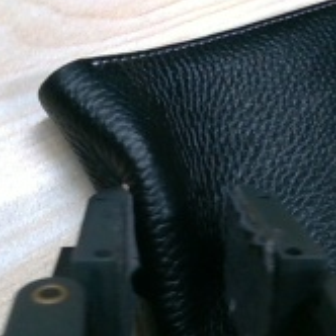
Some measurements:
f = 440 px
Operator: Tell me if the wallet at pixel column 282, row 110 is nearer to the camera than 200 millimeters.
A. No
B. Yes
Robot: B.
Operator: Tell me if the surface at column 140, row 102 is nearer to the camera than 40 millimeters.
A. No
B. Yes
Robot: A.
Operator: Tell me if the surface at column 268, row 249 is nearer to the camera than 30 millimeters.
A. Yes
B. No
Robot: B.
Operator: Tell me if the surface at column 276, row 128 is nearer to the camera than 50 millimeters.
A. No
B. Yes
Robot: A.
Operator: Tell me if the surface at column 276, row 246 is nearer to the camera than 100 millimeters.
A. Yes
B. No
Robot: A.
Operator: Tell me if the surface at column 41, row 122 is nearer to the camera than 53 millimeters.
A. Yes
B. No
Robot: B.
